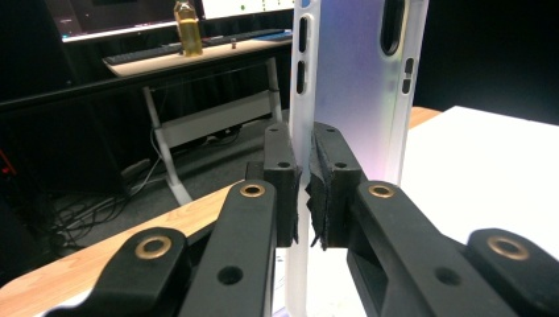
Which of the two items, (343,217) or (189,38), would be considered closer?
(343,217)

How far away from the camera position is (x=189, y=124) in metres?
1.58

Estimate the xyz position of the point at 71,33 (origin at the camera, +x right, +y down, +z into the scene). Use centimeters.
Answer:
(-82.9, -49.9, 113.3)

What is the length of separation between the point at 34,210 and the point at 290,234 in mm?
1731

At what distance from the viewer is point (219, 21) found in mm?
1565

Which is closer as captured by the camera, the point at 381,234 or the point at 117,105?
the point at 381,234

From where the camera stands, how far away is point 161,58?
1.12m

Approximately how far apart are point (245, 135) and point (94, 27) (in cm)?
116.6

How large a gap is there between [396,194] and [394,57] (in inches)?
4.48

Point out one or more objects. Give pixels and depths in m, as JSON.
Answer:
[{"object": "desk", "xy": [191, 60], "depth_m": 1.008}, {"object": "yellowish bottle", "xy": [187, 27], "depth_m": 1.071}]

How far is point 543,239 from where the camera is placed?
0.933ft

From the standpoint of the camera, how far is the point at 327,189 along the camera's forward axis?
0.287 ft

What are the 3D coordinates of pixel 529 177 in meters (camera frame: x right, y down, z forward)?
(0.326, 0.025, 0.370)

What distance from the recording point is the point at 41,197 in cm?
136.9

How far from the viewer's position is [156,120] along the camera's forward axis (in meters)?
1.40

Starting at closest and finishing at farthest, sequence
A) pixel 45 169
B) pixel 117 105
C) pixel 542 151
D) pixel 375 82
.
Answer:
pixel 375 82 → pixel 542 151 → pixel 45 169 → pixel 117 105

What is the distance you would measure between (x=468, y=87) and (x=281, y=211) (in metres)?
1.12

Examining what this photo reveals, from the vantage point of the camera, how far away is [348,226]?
87 mm
